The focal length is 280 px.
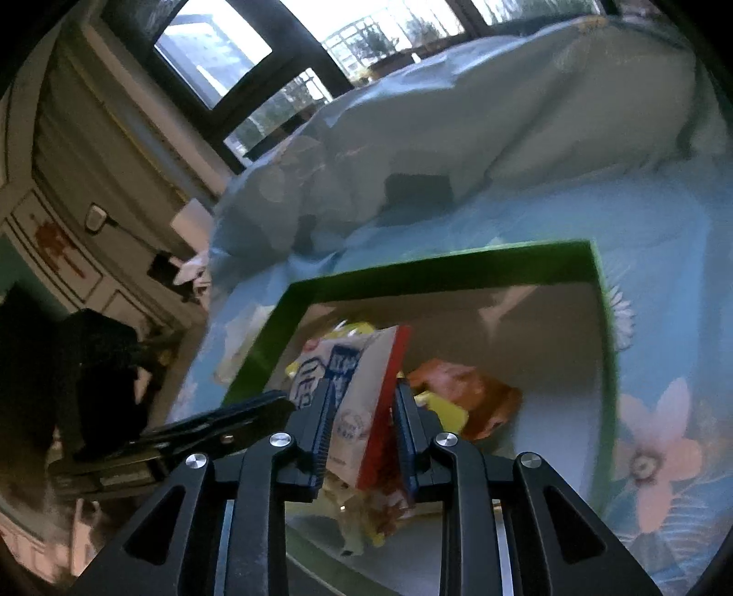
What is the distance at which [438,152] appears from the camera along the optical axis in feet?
1.120

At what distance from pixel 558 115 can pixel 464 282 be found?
0.299m

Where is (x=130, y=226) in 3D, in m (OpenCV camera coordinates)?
(-1.355, -0.507, 1.173)

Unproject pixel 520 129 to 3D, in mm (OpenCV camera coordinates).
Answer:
(204, -240, 271)

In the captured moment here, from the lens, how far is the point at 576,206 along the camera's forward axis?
0.213m

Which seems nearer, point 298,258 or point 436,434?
point 436,434

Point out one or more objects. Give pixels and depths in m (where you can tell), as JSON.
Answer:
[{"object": "orange packet", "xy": [472, 394], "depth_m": 0.137}, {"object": "box", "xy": [440, 271], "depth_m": 0.189}, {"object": "blue floral cloth", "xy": [660, 449]}]

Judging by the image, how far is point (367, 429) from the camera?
10.8 centimetres

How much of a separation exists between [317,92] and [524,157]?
0.982 meters

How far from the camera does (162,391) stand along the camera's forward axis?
1.633 m

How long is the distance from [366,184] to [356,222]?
0.065 metres

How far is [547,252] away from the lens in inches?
5.36

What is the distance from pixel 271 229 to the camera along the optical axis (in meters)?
0.553

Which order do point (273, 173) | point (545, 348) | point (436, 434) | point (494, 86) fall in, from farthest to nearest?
point (273, 173)
point (494, 86)
point (545, 348)
point (436, 434)

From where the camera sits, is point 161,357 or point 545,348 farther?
point 161,357

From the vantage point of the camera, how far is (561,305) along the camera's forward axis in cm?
15.2

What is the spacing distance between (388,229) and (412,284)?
18.8 cm

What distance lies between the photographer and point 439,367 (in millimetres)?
157
